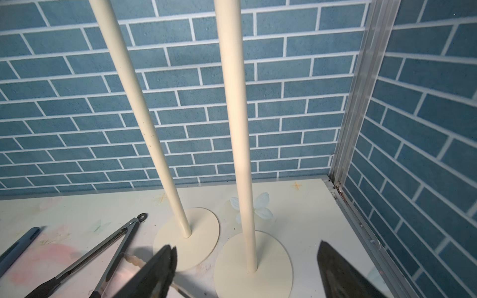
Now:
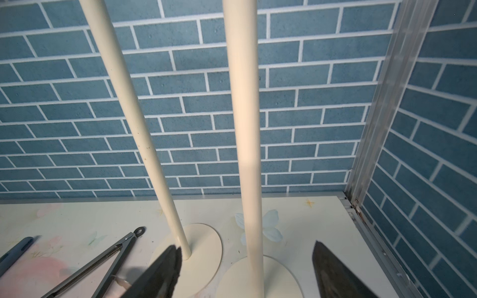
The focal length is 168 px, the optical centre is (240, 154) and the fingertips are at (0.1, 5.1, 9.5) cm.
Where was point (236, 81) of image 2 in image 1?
[228, 81]
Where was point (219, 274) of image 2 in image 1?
[217, 248]
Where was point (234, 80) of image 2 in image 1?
[226, 80]
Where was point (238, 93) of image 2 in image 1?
[230, 93]
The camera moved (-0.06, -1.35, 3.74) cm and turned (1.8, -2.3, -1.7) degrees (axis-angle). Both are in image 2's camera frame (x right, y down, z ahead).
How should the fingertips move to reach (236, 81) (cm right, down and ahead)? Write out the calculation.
Match in image 1: (228, 81)
Lens distortion: small
With the camera's turn undone = (228, 81) rotated by (-1.8, 2.3, 1.7) degrees = (237, 87)
Shift in y = 87 - 81 = 6 px, too small to triangulate
Depth by eye: about 10.4 cm
Right of the camera: about -0.3 cm
Down from the camera: about -4.2 cm
Offset = (right, down, depth) - fingertips = (-0.3, -4.2, 10.4) - (0.1, 5.1, 9.5) = (-0.4, -9.3, 0.9) cm
Is that point where the fingertips would close? no
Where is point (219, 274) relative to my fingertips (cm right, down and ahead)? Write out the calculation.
Match in image 1: (217, 248)
Lens distortion: small
With the camera's turn undone = (217, 248) rotated by (-1.8, 2.3, 1.7) degrees = (221, 254)
Shift in y = 254 - 274 = -20 px
Pixels from centre = 254 - 154 = 100 px
Depth = (focal length * move down - pixels from centre * move ahead) / shift = (168 * (-1.35) - 100 * 3.74) / (-20) = (-226.8 - 374) / (-20) = -600.8 / (-20) = 30.0 cm
Right of the camera: about -3.9 cm
Down from the camera: about 20.0 cm
Offset = (right, down, depth) - fingertips = (-3.9, 20.0, 30.0) - (0.1, 5.1, 9.5) = (-4.0, 14.9, 20.5) cm
Is that point where the fingertips would close? no
